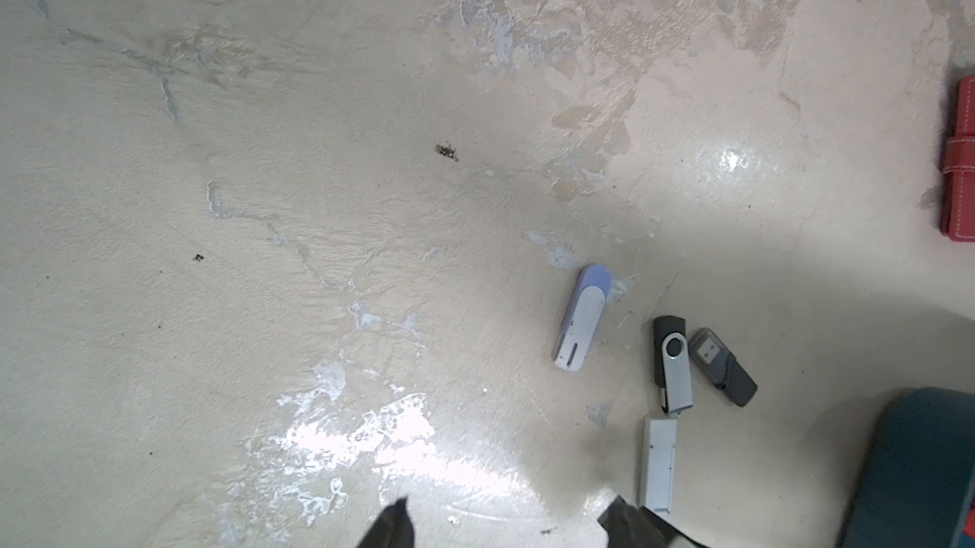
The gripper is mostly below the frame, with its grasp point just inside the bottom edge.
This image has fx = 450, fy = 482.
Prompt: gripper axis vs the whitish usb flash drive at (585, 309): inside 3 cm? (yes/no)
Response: No.

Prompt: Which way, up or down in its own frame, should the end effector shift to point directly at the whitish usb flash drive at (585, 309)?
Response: Down.

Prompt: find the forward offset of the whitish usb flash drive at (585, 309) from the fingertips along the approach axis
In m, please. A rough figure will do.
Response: 0.16 m.

